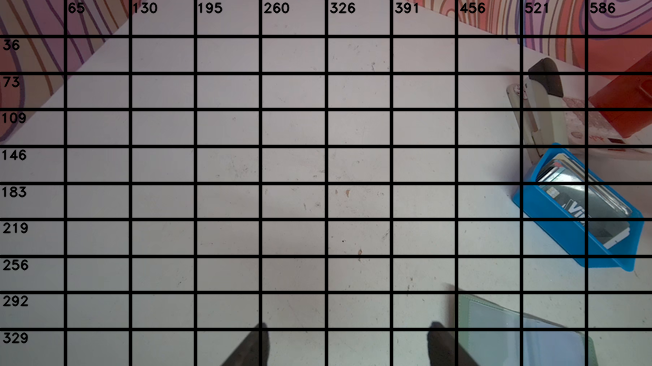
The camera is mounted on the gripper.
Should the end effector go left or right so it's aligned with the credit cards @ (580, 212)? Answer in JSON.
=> {"result": "right"}
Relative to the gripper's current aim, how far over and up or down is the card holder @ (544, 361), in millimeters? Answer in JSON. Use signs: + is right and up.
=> {"right_mm": 189, "up_mm": -146}
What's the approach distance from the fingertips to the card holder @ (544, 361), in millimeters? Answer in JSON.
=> {"result_mm": 79}
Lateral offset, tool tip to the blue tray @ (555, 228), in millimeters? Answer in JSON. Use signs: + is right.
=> {"right_mm": 250}
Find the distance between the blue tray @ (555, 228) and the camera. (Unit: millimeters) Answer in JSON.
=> {"result_mm": 290}
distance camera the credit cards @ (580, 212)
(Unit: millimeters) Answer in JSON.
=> {"result_mm": 296}
